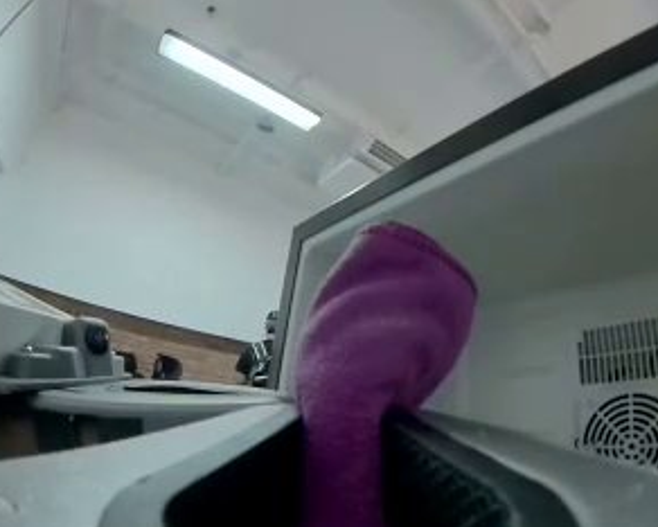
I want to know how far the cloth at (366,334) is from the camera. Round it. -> Roughly 9 centimeters.
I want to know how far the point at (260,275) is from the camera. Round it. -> Roughly 372 centimeters.
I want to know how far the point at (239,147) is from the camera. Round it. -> Roughly 335 centimeters.
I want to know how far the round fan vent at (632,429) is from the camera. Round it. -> Roughly 20 centimeters.
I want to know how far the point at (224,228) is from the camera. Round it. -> Roughly 357 centimeters.
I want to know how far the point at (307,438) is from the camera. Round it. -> Roughly 8 centimeters.
